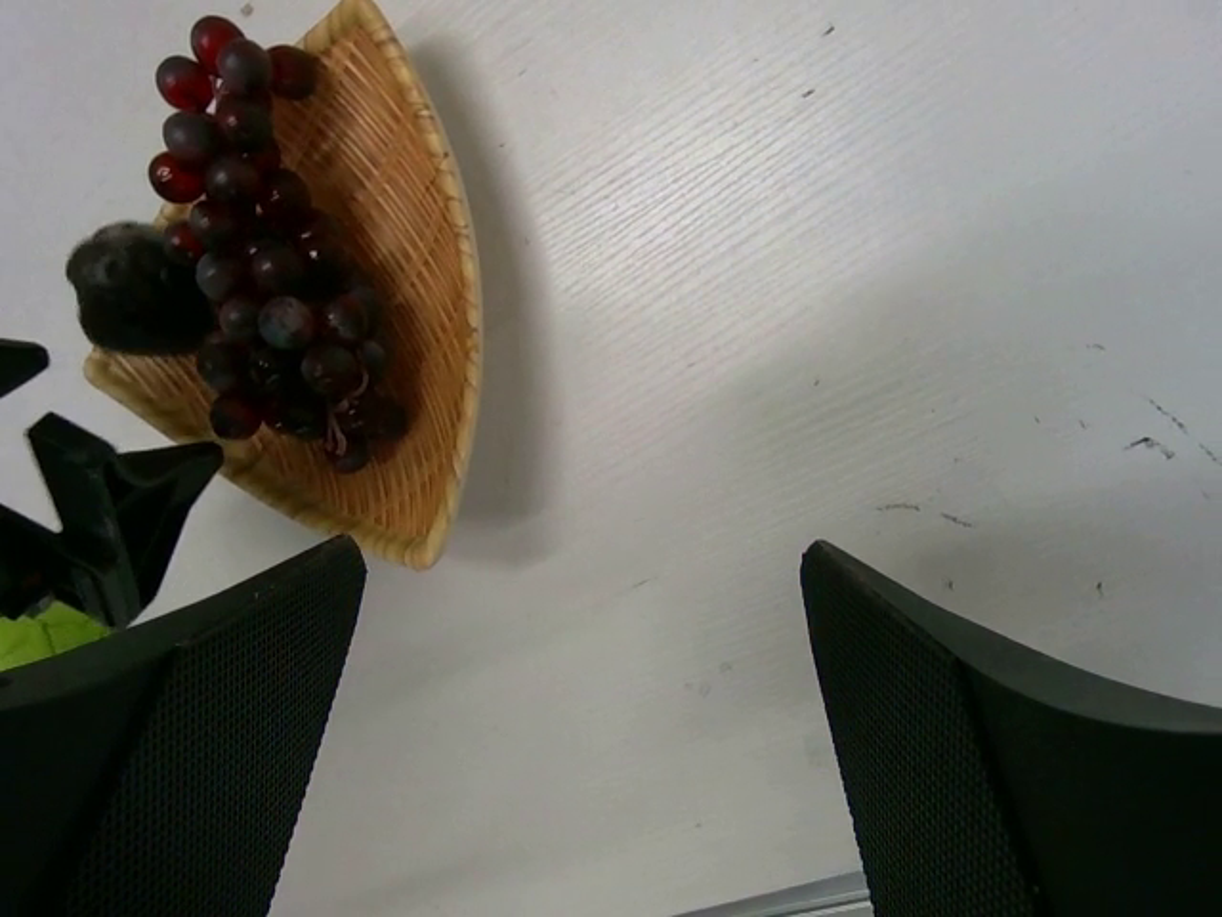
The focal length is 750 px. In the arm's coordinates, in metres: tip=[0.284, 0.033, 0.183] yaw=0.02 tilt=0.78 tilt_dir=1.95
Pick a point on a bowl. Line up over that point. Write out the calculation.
Bowl: pixel (411, 287)
Spot straight below the gripper: (735, 445)
Offset right in the image: about -0.143 m
Offset up in the image: about 0.065 m
Image right, in the arm's axes = (cos(yaw), sin(yaw)) = (cos(0.02), sin(0.02)) = (1.000, 0.020)
Image up, in the arm's axes = (-sin(yaw), cos(yaw)) = (-0.020, 1.000)
Move = offset right * image right + offset up * image up = -0.143 * (1.000, 0.020) + 0.065 * (-0.020, 1.000) = (-0.144, 0.062) m
Goal = tip + move = (0.284, 0.033) + (-0.144, 0.062) = (0.140, 0.095) m
Distance to move = sqrt((-0.144)^2 + 0.062^2) = 0.157 m
Lined up before moving (within 0.02 m)? 0.157 >= 0.02, so no
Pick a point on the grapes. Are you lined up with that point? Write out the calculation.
Grapes: pixel (270, 268)
Spot straight below the gripper: (735, 445)
Offset right in the image: about -0.169 m
Offset up in the image: about 0.068 m
Image right, in the arm's axes = (cos(yaw), sin(yaw)) = (cos(0.02), sin(0.02)) = (1.000, 0.020)
Image up, in the arm's axes = (-sin(yaw), cos(yaw)) = (-0.020, 1.000)
Move = offset right * image right + offset up * image up = -0.169 * (1.000, 0.020) + 0.068 * (-0.020, 1.000) = (-0.170, 0.065) m
Goal = tip + move = (0.284, 0.033) + (-0.170, 0.065) = (0.114, 0.098) m
Distance to move = sqrt((-0.170)^2 + 0.065^2) = 0.182 m
Lined up (within 0.02 m)? 0.182 >= 0.02, so no
